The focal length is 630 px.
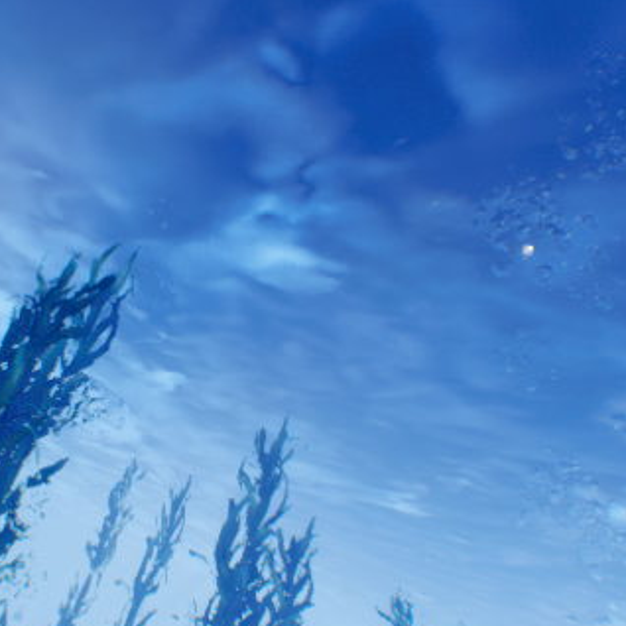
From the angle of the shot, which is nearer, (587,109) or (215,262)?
(587,109)

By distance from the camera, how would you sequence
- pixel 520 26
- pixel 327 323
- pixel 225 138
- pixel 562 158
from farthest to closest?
pixel 327 323 → pixel 225 138 → pixel 562 158 → pixel 520 26

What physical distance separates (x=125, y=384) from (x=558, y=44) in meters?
17.0

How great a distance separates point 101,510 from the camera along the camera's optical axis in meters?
48.8

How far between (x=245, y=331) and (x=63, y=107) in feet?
22.4

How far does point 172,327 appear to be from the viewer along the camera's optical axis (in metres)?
16.3

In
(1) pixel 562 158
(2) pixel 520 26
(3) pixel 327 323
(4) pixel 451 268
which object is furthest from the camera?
(3) pixel 327 323

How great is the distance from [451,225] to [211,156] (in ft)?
13.0

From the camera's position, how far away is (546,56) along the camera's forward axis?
26.2ft

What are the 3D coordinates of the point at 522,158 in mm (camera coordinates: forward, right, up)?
(9229, 2614, 1970)

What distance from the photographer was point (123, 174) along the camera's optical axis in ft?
37.7

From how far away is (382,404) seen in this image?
16640mm

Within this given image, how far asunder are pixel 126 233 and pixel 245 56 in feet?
18.1

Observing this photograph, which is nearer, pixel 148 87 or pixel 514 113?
pixel 514 113

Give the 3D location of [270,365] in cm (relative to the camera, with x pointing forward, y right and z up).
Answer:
(1654, -121, -140)

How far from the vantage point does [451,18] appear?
25.7 feet

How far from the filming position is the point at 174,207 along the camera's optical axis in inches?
470

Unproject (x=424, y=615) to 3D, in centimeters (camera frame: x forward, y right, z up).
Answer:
(4098, 684, -1951)

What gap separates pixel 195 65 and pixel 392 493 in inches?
670

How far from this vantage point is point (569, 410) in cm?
1437

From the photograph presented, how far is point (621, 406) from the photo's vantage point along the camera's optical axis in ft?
45.0

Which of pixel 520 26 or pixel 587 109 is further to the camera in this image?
pixel 587 109

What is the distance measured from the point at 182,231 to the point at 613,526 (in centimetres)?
1477
